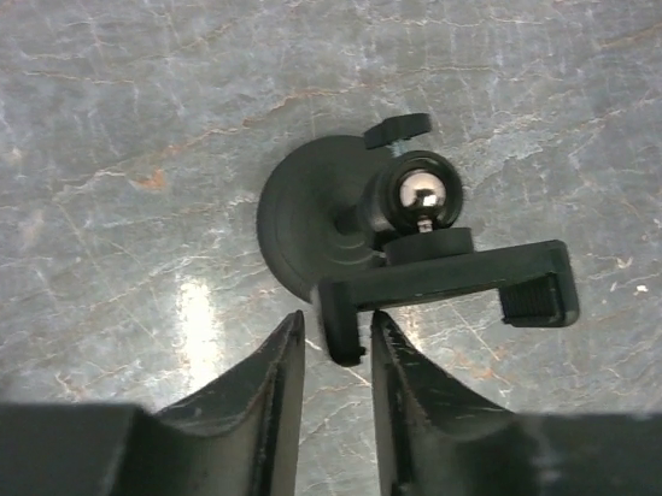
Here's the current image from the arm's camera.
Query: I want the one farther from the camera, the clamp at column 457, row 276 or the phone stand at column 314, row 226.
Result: The more distant is the phone stand.
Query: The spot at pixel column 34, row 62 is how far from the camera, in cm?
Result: Around 29.2 cm.
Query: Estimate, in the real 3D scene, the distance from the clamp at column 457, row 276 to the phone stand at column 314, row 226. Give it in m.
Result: I'd say 0.176 m.
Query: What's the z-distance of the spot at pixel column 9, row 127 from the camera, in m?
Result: 0.291 m or so.
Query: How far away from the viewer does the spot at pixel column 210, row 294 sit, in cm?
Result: Depth: 30.5 cm.
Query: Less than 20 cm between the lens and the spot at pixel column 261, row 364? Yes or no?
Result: yes
